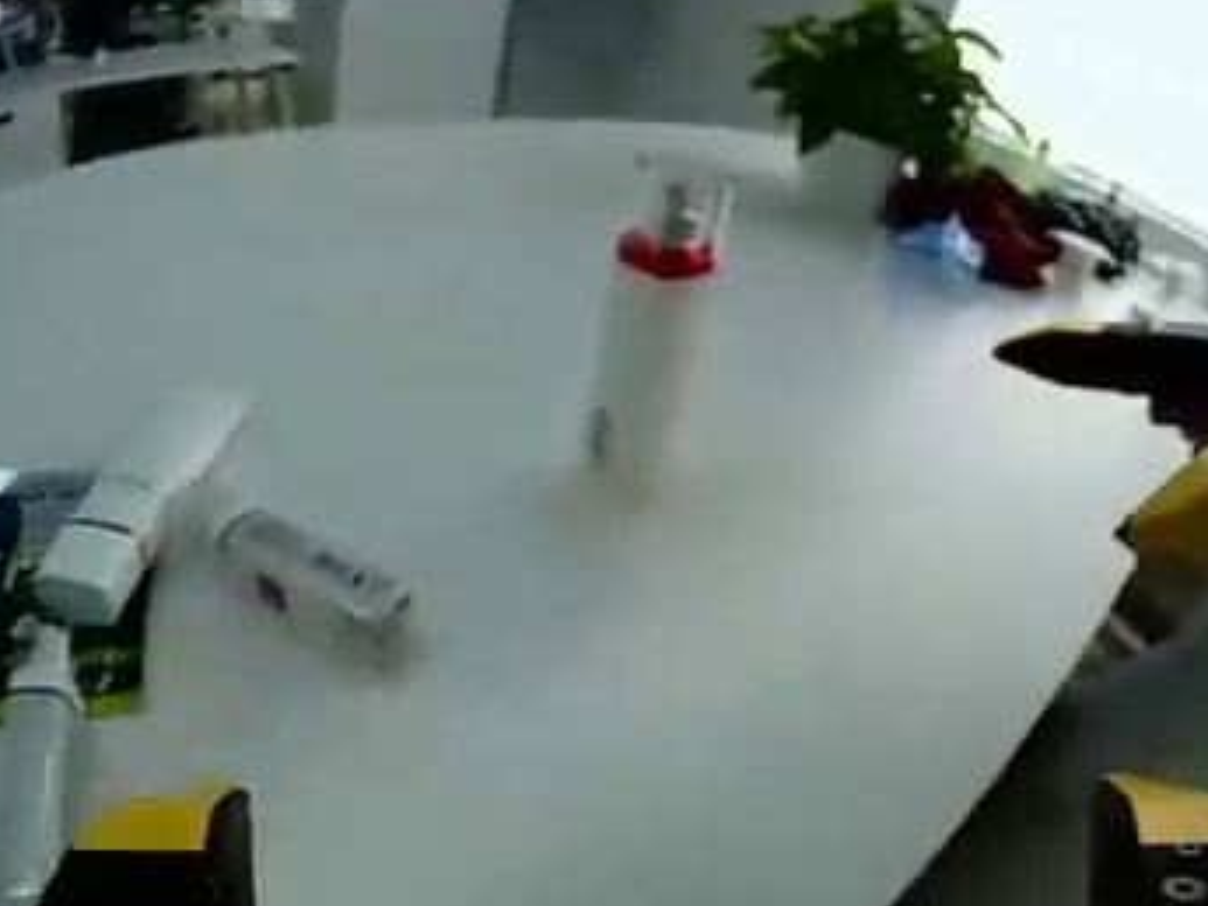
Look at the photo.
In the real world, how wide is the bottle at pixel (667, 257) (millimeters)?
approx. 47 mm

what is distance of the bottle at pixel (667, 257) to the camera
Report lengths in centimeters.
approx. 31.2 cm

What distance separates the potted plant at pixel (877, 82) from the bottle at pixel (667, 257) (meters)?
approx. 0.752 m

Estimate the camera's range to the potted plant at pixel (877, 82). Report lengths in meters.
approx. 0.852 m

